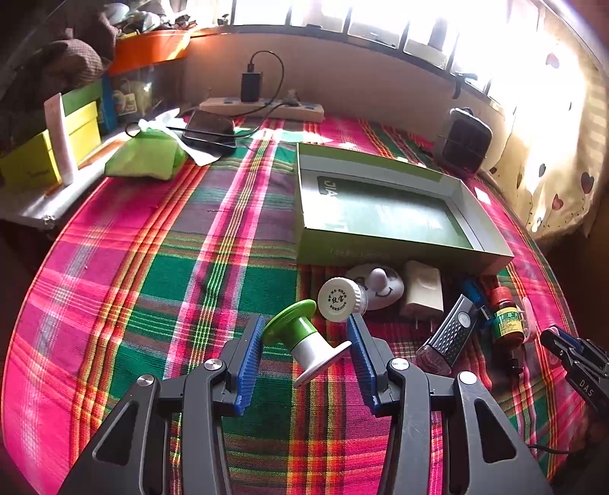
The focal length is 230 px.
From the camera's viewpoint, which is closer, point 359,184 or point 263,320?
point 263,320

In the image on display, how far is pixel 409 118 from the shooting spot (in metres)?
0.492

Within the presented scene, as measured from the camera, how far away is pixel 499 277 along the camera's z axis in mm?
209

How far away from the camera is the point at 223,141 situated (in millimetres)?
268

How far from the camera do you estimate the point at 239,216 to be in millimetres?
201

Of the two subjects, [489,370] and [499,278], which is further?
[499,278]

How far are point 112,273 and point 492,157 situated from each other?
2.802ft

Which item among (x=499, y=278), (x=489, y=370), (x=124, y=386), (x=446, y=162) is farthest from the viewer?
(x=446, y=162)

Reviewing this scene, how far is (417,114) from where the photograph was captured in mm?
479

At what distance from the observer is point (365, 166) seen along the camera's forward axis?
0.876 feet

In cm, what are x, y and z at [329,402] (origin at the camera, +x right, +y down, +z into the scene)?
(1.5, 8.1, 11.5)

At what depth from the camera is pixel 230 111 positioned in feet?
1.249

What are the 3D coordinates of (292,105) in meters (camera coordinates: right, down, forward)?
(-0.023, -0.306, 0.397)

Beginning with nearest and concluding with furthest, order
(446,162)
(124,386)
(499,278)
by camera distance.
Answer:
(124,386) < (499,278) < (446,162)

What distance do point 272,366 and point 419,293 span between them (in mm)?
111

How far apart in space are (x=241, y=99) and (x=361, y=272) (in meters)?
0.437

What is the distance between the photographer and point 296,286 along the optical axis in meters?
0.163

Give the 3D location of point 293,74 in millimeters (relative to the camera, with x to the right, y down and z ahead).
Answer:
(-25, -444, 435)

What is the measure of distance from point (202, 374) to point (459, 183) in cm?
36.8

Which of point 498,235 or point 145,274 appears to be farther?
point 498,235

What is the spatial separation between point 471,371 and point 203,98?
73.0cm

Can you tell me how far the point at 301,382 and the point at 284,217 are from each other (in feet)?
0.485

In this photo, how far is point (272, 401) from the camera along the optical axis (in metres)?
0.112
